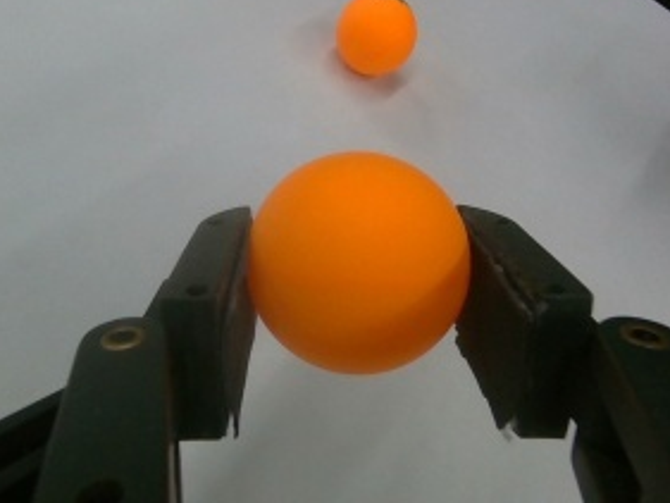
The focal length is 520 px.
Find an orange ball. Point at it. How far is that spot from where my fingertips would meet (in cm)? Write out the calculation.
Where the fingertips would meet: at (347, 251), depth ≈ 11.4 cm
Orange ball: at (377, 29), depth ≈ 24.1 cm
Forward = object depth - fingertip depth = 24.1 - 11.4 = 12.7 cm
Right of the fingertips ≈ 2.5 cm
Down from the fingertips ≈ -9.5 cm
Total distance = √(forward² + right² + down²) = √(12.7² + 2.5² + (-9.5)²) = 16.1 cm
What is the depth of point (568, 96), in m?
0.316
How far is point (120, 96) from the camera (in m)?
0.218
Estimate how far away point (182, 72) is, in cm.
23.5
